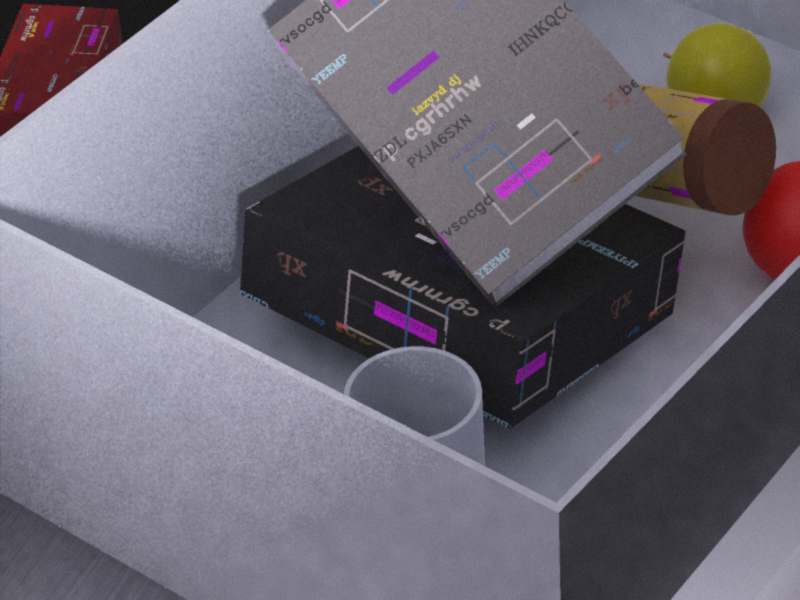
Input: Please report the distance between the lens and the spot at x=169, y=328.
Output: 4.8ft
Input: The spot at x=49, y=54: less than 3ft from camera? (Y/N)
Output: N
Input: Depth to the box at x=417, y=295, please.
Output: 5.4ft
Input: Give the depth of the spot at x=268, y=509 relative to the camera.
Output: 4.9ft
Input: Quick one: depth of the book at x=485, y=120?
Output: 5.4ft
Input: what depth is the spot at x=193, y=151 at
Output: 5.6ft
